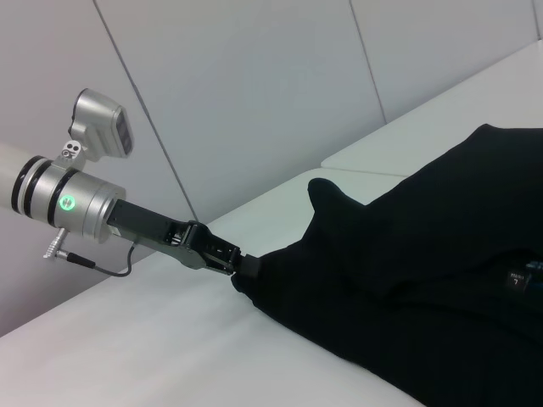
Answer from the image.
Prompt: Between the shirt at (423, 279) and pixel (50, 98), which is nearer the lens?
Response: Pretty sure it's the shirt at (423, 279).

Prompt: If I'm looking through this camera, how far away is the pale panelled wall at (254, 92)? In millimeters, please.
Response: The depth is 847 mm.

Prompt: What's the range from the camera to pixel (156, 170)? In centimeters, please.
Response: 80.6 cm from the camera.

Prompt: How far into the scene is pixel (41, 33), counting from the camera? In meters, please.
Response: The depth is 0.707 m.

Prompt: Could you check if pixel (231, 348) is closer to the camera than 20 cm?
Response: Nope

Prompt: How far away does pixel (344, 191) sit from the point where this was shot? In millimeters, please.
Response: The depth is 695 mm.

